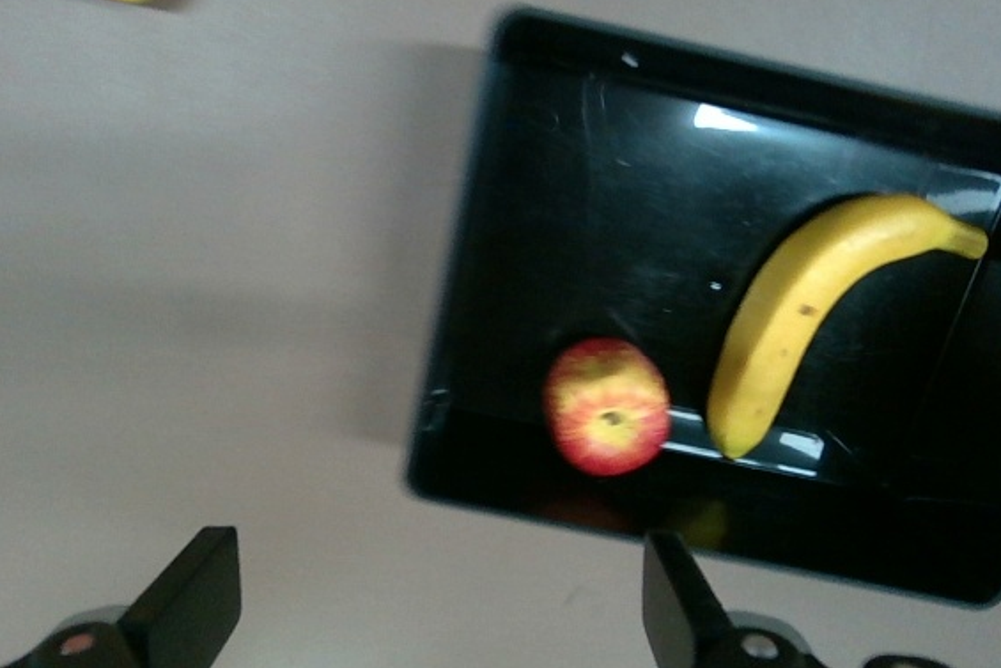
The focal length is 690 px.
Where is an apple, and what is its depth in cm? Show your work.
Location: (606, 401)
Edges: (581, 342), (632, 469)
Apparent size = √((632 − 581)² + (469 − 342)²) = 137 px
Real size ≈ 7.6 cm
Distance = focal length × real size ÷ apparent size = 690 × 7.6 ÷ 137 = 38.3 cm
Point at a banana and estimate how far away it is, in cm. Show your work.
Location: (865, 233)
Edges: (709, 394), (932, 205)
Apparent size = √((932 − 709)² + (394 − 205)²) = 292 px
Real size ≈ 16.0 cm
Distance = focal length × real size ÷ apparent size = 690 × 16.0 ÷ 292 = 37.8 cm
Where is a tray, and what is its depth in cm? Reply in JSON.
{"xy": [645, 165], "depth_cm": 40.0}
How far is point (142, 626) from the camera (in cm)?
11.4
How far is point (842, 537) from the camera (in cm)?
39.2
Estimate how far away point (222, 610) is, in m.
0.142
